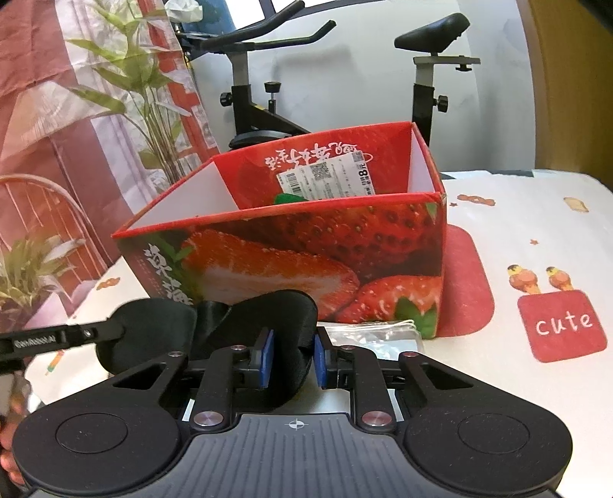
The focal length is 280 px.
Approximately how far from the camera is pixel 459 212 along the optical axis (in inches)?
13.53

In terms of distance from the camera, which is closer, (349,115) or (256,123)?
(256,123)

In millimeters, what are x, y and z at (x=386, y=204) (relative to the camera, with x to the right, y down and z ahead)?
(53, -36, 153)

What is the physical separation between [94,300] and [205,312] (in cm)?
34.6

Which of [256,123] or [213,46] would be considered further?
[256,123]

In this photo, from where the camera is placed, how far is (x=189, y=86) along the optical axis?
699 mm

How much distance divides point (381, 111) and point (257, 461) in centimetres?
117.7

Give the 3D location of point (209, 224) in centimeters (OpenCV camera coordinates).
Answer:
(-6.2, -3.2, 20.4)

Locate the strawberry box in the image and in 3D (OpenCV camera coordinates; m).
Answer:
(307, 245), at (0.009, -0.015, 0.190)

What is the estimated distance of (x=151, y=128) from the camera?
600 mm

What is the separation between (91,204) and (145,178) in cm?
16.7

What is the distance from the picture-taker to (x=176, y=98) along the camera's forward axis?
2.173 feet

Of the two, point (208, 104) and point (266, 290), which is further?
point (208, 104)

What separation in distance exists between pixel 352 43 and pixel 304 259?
1073 mm

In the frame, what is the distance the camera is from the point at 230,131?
1.169 metres

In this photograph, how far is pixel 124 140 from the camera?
532mm

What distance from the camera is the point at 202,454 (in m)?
0.045

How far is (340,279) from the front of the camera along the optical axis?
0.656 ft
